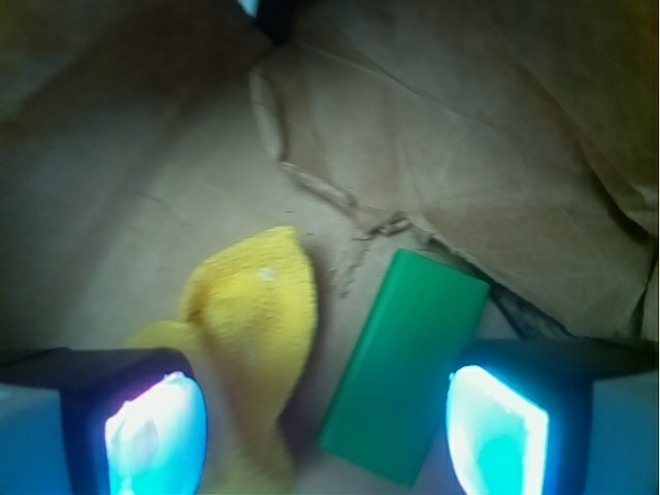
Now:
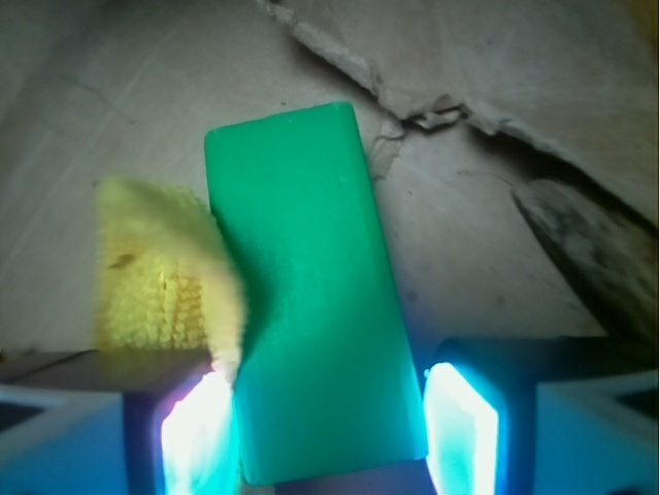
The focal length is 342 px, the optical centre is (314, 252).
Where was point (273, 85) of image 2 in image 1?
[283, 199]
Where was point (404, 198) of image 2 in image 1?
[372, 279]
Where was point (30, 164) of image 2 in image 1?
[115, 254]
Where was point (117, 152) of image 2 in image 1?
[177, 246]
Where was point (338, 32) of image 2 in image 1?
[326, 165]
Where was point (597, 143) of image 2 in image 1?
[502, 244]
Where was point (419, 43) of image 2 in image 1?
[383, 169]
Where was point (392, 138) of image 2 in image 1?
[363, 239]
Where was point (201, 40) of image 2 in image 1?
[232, 165]
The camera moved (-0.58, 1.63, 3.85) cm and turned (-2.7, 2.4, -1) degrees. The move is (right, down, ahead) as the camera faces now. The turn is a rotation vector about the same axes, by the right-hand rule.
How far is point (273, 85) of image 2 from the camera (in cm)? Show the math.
Same point in image 1: (283, 199)
Lens distortion: small
With the camera's turn undone = (283, 199) rotated by (2.7, -2.4, 1) degrees = (269, 181)
Disparity in y = 181 - 85 = 96 px
Pixels from centre = 181 - 252 = -71 px
Depth = (focal length × move down - pixels from centre × move ahead) / disparity = (342 × 1.63 - (-71) × 3.85) / 96 = (557.46 - (-273.35)) / 96 = 830.81 / 96 = 8.7 cm
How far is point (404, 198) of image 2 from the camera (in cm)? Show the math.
Same point in image 1: (372, 279)
Lens distortion: small
With the camera's turn undone = (372, 279) rotated by (2.7, -2.4, 1) degrees = (357, 264)
Disparity in y = 264 - 198 = 66 px
Pixels from centre = 264 - 252 = 12 px
Depth = (focal length × move down - pixels from centre × move ahead) / disparity = (342 × 1.63 - 12 × 3.85) / 66 = (557.46 - 46.2) / 66 = 511.26 / 66 = 7.7 cm
